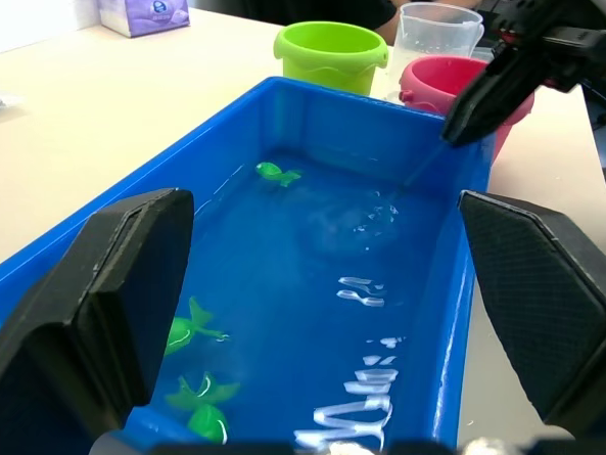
How far does the spot at pixel 369,414 lie from the point of view of this shot? Roughly is fine. Write numbers in words.
Answer:
One hundred ninety-five millimetres
What's the depth of the spot at pixel 505,266 in this frame? Roughly is fine. Write numbers in words.
Answer:
Seventy-eight millimetres
The spot at pixel 35,269 is how far from the spot at pixel 407,215? Roughly is fine. Write numbers in words.
Answer:
Two hundred forty-five millimetres
Tell me the distance between the camera and the spot at pixel 324,157. Roughly is fine. Write numbers in words.
Answer:
Three hundred sixty-two millimetres
At what distance from the camera does the spot at pixel 406,104 appear? Roughly is fine. Write numbers in words.
Answer:
Three hundred eighteen millimetres
Is the spot at pixel 407,215 more in the foreground than the spot at pixel 35,269? Reply YES or NO.
Answer:
NO
depth of the spot at pixel 569,15
Roughly is fine. Write numbers in words.
Answer:
Two hundred twenty-one millimetres
